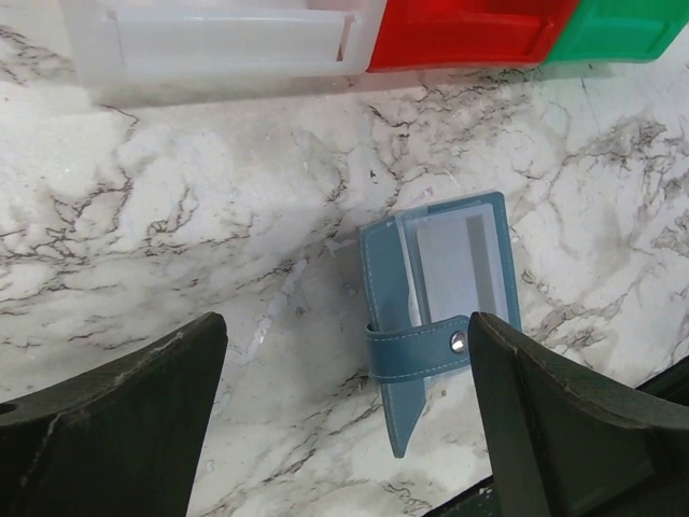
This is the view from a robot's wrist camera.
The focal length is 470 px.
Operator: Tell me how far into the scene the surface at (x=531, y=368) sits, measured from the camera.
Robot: I'd estimate 94 mm.
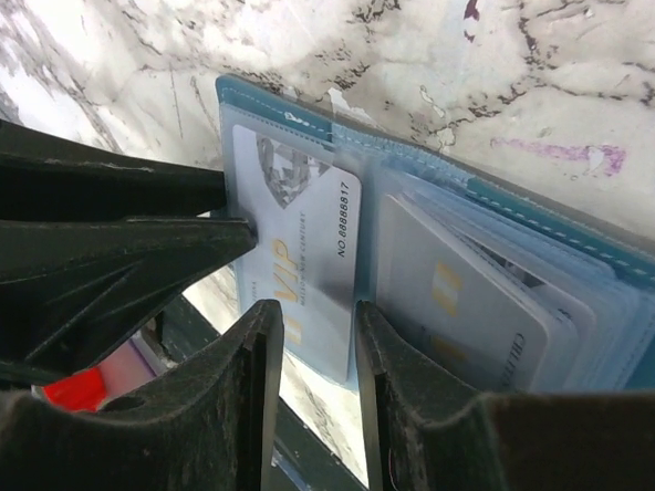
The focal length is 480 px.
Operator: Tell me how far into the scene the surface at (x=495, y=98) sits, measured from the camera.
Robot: I'd estimate 99 mm.
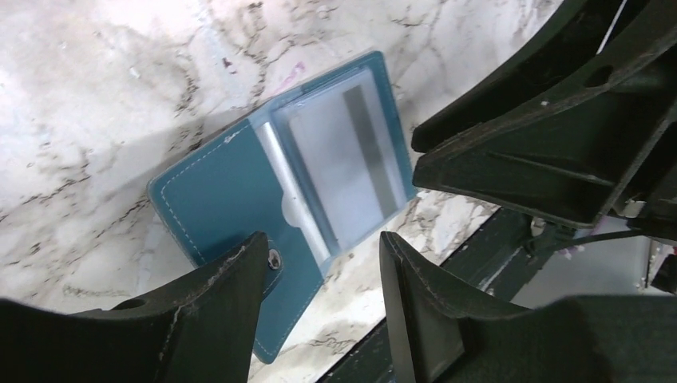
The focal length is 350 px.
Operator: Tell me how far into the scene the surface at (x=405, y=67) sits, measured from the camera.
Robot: I'd estimate 227 mm.
